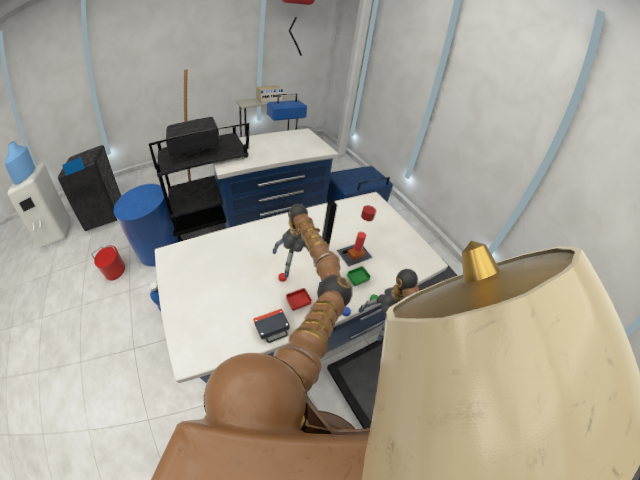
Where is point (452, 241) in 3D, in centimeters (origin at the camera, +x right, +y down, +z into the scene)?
(156.7, 1.8, 281.7)

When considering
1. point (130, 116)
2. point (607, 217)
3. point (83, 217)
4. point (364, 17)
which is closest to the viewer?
point (607, 217)

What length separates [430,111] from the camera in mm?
2459

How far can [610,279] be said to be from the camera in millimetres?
1166

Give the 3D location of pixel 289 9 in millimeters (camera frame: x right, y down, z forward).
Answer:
(-456, -3443, 2808)

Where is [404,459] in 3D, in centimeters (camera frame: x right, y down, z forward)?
(3.8, 9.9, 8.4)

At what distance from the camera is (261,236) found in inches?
62.96

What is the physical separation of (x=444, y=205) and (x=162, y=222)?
2.953 meters

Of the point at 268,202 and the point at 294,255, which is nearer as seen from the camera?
the point at 294,255

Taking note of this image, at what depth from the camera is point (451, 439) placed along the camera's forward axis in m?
0.070

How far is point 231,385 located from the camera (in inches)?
10.83

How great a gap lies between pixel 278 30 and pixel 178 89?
172.7cm

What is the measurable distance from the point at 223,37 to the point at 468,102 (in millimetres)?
3289

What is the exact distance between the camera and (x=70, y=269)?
1.940 meters

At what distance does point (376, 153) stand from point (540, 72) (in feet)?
8.305

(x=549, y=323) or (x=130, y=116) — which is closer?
(x=549, y=323)

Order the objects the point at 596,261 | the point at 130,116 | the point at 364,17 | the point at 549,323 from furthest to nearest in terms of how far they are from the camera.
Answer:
1. the point at 130,116
2. the point at 364,17
3. the point at 596,261
4. the point at 549,323

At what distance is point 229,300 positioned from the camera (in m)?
1.259

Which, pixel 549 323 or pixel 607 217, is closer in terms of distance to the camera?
pixel 549 323

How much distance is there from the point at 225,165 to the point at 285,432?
207.8 centimetres

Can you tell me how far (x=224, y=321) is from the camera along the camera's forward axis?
3.848ft

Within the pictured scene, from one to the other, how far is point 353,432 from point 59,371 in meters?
2.633

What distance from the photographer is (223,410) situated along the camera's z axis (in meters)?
0.257
